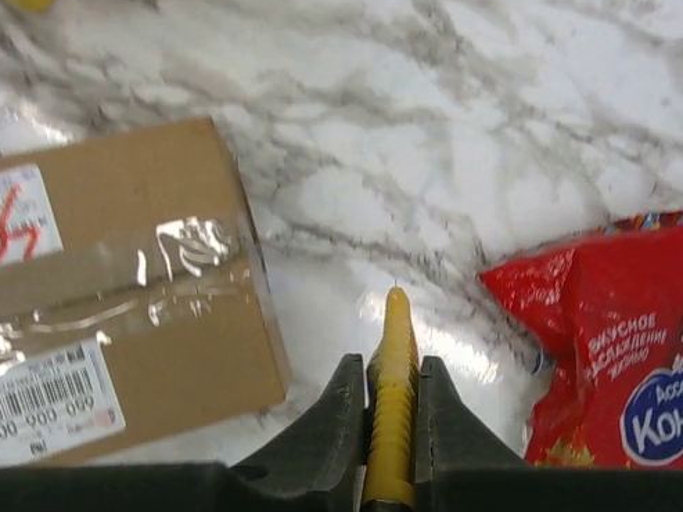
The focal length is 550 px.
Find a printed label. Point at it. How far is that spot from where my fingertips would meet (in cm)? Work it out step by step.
Where the fingertips would meet: pixel (398, 368), depth ≈ 14.9 cm
Printed label: pixel (49, 404), depth ≈ 24.4 cm
Ahead = object depth − fingertip depth = 24.4 − 14.9 = 9.5 cm
Right of the fingertips ≈ -16.3 cm
Down from the fingertips ≈ 3.0 cm
Distance = √(ahead² + right² + down²) = √(9.5² + (-16.3)² + 3.0²) = 19.1 cm
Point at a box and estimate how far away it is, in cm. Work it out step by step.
Pixel: (126, 328)
Edges: (75, 145), (137, 443)
Span in the image = √((137 − 75)² + (443 − 145)²) = 304 px
Real span ≈ 14.2 cm
Distance from the camera = focal length × real span ÷ span in the image = 550 × 14.2 ÷ 304 = 25.7 cm
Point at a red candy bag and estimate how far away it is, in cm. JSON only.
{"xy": [646, 307], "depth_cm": 32.3}
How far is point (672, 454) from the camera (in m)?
0.344
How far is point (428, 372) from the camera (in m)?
0.126
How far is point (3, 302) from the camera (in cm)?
24.3
